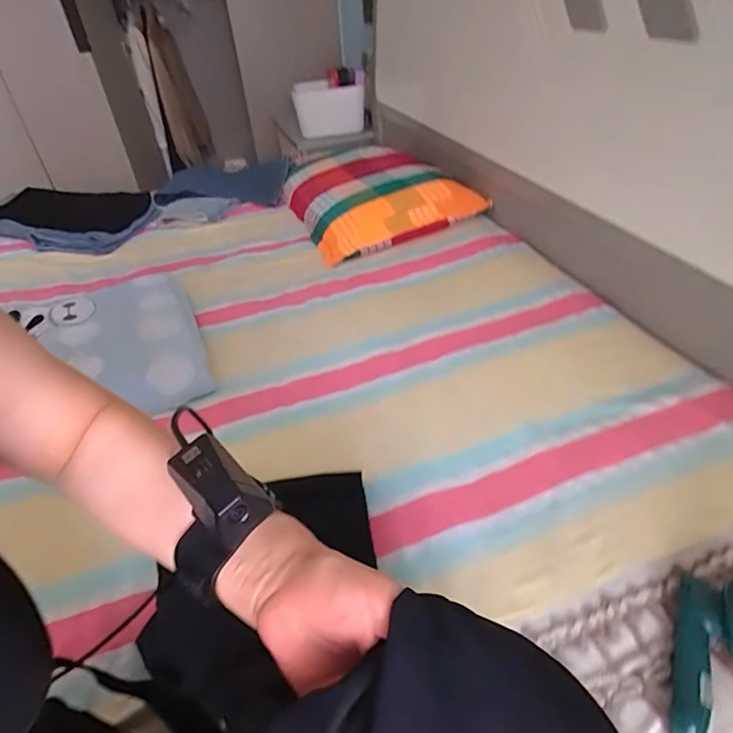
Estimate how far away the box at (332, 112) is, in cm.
164.8
